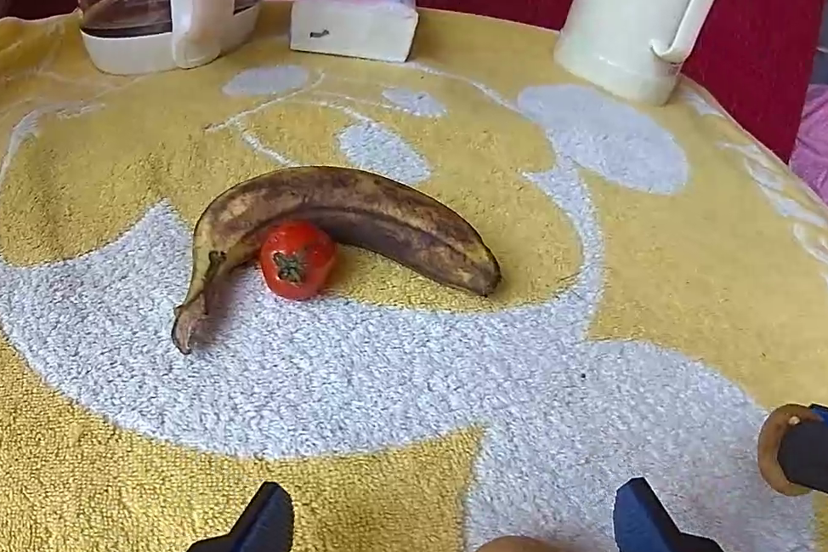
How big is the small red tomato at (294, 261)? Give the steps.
Physical span ≈ 2.7 cm
Opposite edges: (278, 294), (313, 225)
Span in pixels = √((313 - 278)² + (294 - 225)²) = 77 px
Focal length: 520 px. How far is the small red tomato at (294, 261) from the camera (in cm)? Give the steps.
Depth = focal length × physical span / span in pixels = 520 × 2.7 / 77 = 18.2 cm
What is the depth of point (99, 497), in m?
0.121
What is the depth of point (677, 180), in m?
0.322
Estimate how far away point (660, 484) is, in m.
0.167
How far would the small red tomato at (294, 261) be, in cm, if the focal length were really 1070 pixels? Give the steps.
Depth = focal length × physical span / span in pixels = 1070 × 2.7 / 77 = 37.5 cm
